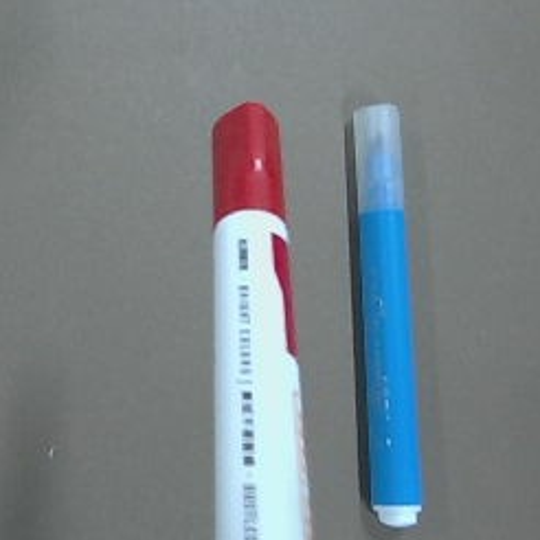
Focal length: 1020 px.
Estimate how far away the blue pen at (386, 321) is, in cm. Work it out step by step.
True span ≈ 13.3 cm
Edge pixels: (374, 106), (398, 525)
Span in pixels = √((398 − 374)² + (525 − 106)²) = 420 px
Depth = focal length × true span ÷ span in pixels = 1020 × 13.3 ÷ 420 = 32.3 cm
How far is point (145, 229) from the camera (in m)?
0.32
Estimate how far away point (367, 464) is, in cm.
32.3
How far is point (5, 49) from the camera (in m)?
0.32
